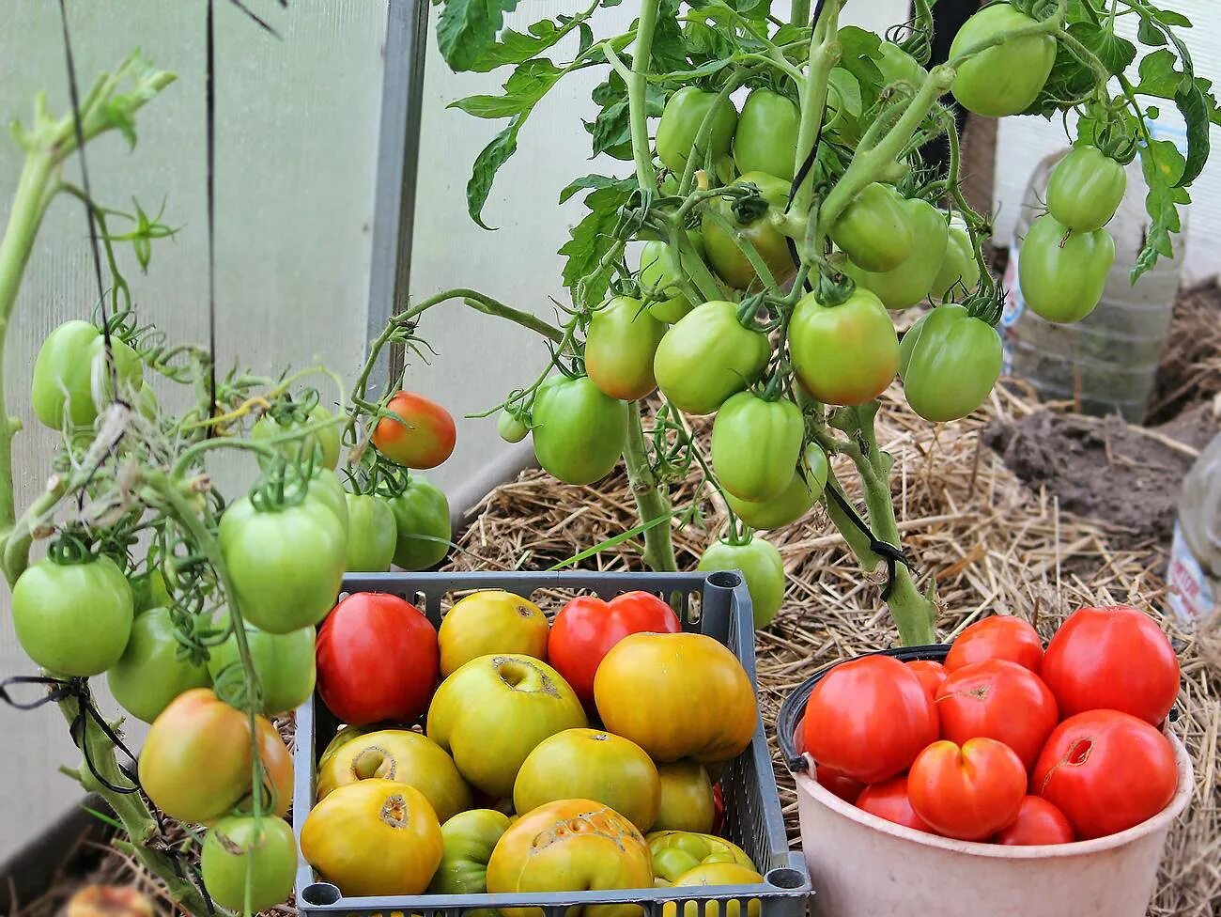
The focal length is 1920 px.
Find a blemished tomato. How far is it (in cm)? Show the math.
Position in the image: (676, 697)
Endpoints: (598, 669), (756, 724)
Apparent span = √((756 - 598)² + (724 - 669)²) = 167 px
True span ≈ 10.0 cm
Depth = focal length · true span / apparent span = 1920 · 10.0 / 167 = 115.0 cm
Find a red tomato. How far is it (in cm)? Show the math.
Position in the image: (1112, 664)
Endpoints: (1048, 648), (1177, 680)
Apparent span = √((1177 - 1048)² + (680 - 648)²) = 133 px
True span ≈ 7.9 cm
Depth = focal length · true span / apparent span = 1920 · 7.9 / 133 = 114.0 cm
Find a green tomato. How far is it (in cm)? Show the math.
Position in the image: (284, 562)
Endpoints: (248, 497), (308, 626)
Apparent span = √((308 - 248)² + (626 - 497)²) = 142 px
True span ≈ 6.0 cm
Depth = focal length · true span / apparent span = 1920 · 6.0 / 142 = 81.1 cm
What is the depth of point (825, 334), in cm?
102.3
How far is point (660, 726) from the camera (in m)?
1.143
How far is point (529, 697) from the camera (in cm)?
116.6
